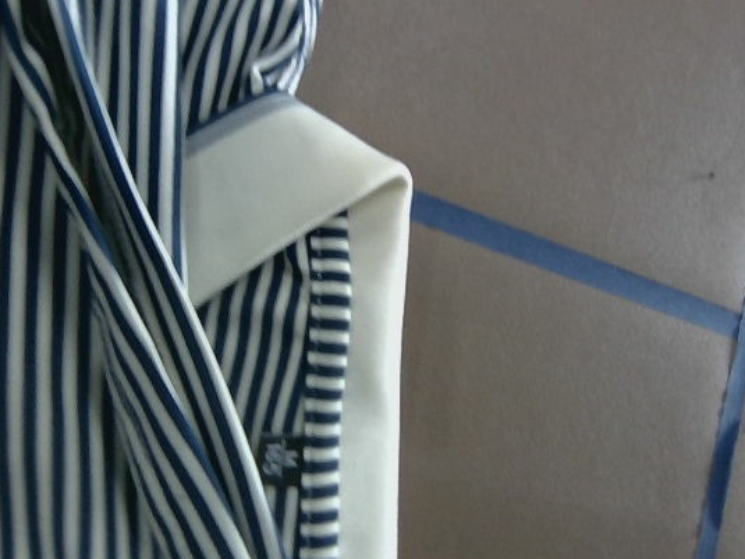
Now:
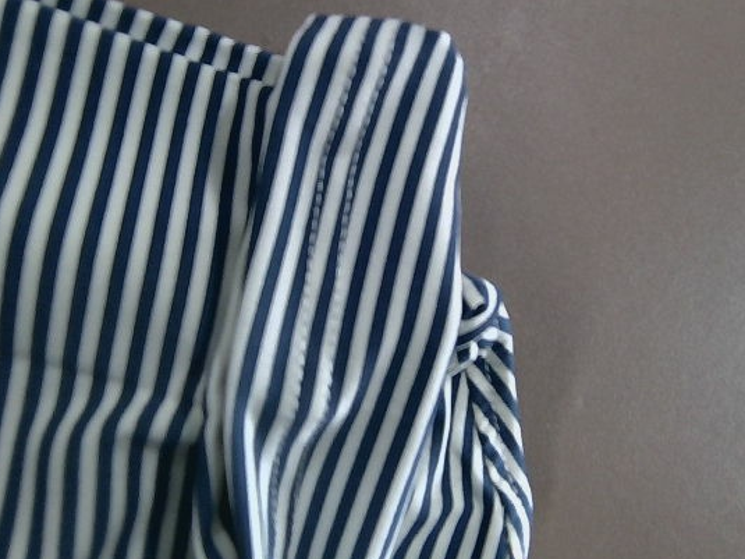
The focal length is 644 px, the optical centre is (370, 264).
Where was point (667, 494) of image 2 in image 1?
out of view
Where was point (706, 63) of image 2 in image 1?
out of view
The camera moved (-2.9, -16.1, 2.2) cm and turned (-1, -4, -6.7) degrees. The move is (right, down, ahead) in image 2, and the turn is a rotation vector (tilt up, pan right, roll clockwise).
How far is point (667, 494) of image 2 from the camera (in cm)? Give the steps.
In image 1: out of view, so can't triangulate
Depth by eye ≈ 18.7 cm
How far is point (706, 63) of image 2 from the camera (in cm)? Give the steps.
In image 1: out of view, so can't triangulate
Depth by eye ≈ 19.0 cm
